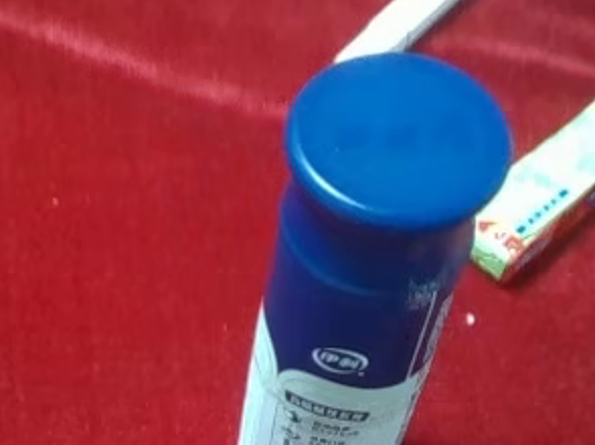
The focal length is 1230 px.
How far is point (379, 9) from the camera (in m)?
0.538
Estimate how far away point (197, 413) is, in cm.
43.6
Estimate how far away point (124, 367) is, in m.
0.446
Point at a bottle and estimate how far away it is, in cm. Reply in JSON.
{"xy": [395, 138], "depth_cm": 27.0}
